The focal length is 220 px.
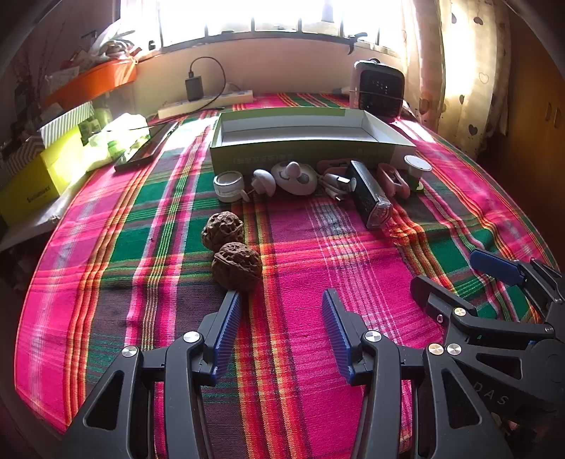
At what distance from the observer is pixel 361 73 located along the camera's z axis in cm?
31.3

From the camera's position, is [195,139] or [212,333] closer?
[212,333]

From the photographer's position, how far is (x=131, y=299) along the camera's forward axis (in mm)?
124

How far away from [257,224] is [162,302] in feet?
0.302

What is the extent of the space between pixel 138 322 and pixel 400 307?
17.1 centimetres

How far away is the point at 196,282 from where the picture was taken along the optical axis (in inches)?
5.29

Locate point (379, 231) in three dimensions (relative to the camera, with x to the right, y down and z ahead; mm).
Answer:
(80, -7, 167)

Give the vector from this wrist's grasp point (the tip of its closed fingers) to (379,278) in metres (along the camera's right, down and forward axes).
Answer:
(0.066, -0.009, 0.007)

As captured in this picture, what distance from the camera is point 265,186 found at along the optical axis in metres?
0.178

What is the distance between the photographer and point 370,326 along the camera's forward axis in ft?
0.374

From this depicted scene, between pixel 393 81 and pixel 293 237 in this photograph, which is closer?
pixel 293 237

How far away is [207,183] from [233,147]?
0.159 ft

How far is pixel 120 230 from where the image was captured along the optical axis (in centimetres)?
16.8

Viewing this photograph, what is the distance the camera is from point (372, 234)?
0.543 ft

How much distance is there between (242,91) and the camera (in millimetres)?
476

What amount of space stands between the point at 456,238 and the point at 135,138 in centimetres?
50.3

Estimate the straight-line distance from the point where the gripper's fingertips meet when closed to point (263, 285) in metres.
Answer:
0.014

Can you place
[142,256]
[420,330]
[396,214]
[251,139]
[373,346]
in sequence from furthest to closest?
1. [251,139]
2. [396,214]
3. [142,256]
4. [420,330]
5. [373,346]

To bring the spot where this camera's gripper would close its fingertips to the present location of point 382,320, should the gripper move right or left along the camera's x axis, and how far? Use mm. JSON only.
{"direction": "right", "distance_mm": 61}

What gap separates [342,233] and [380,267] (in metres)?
0.040

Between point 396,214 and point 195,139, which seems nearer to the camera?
point 396,214

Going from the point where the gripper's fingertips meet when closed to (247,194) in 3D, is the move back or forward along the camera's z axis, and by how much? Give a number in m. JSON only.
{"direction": "forward", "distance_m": 0.055}

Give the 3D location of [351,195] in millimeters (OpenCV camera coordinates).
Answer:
(64, -41, 193)

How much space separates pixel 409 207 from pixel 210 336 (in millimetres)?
203

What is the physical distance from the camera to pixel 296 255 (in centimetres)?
15.1

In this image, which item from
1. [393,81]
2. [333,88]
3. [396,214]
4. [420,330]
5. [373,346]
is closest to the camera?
[373,346]

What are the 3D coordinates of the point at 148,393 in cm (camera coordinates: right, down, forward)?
(-5.0, 5.8, 5.5)
